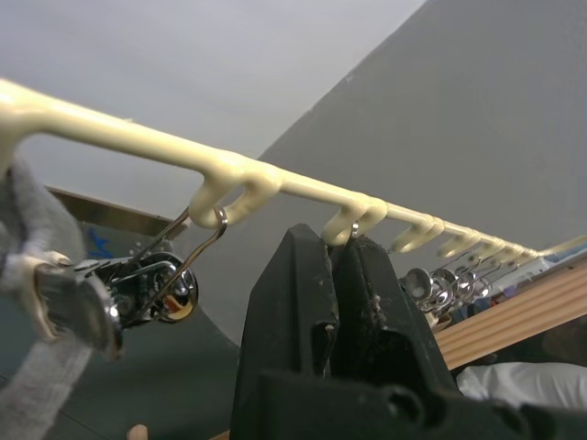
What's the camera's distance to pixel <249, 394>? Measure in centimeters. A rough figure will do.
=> Approximately 6 cm.
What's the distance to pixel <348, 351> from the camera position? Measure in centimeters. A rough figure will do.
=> Approximately 7 cm.
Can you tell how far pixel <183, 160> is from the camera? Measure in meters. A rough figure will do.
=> Approximately 0.07 m.
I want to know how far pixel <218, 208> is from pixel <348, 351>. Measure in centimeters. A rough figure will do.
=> Approximately 4 cm.
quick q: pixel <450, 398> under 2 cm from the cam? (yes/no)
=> No.
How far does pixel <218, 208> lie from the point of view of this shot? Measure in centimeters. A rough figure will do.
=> Approximately 8 cm.
